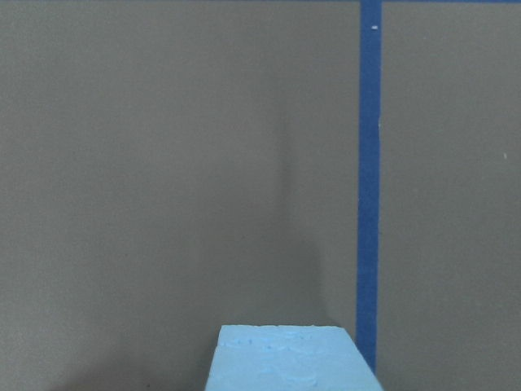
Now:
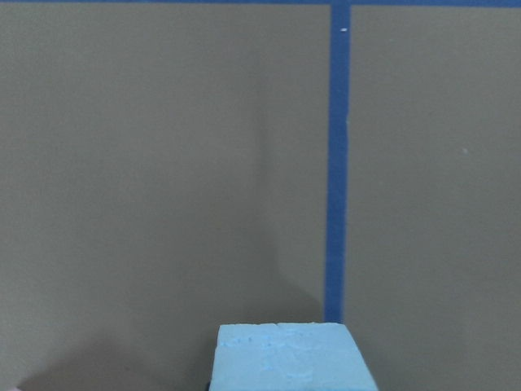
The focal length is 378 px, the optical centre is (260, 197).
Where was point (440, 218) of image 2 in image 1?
[478, 227]
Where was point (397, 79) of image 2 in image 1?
[433, 79]
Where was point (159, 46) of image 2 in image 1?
[182, 45]
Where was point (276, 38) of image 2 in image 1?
[304, 37]
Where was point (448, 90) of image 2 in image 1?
[486, 91]
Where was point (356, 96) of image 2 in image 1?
[389, 97]
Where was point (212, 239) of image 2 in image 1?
[236, 249]
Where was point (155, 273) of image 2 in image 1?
[177, 284]
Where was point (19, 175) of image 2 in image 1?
[35, 182]
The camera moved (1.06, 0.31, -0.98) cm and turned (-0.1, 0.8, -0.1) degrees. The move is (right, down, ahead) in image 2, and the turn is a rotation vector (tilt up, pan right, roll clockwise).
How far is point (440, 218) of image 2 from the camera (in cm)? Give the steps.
Same point in image 1: (478, 227)
Lens distortion: small
With the camera's turn undone = (478, 227) rotated by (0.1, -0.8, 0.1) degrees = (471, 226)
Parallax in x = 471 - 440 = 31 px
Pixels from centre = 471 - 260 = 211 px
Depth = (focal length * move right - pixels from centre * move ahead) / parallax = (378 * 1.06 - 211 * (-0.98)) / 31 = (400.68 - (-206.78)) / 31 = 607.46 / 31 = 19.6 cm
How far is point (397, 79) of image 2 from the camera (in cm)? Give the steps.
Same point in image 1: (433, 79)
Lens distortion: small
With the camera's turn undone = (433, 79) rotated by (0.1, -0.8, 0.1) degrees = (427, 79)
Parallax in x = 427 - 397 = 30 px
Pixels from centre = 427 - 260 = 167 px
Depth = (focal length * move right - pixels from centre * move ahead) / parallax = (378 * 1.06 - 167 * (-0.98)) / 30 = (400.68 - (-163.66)) / 30 = 564.34 / 30 = 18.8 cm
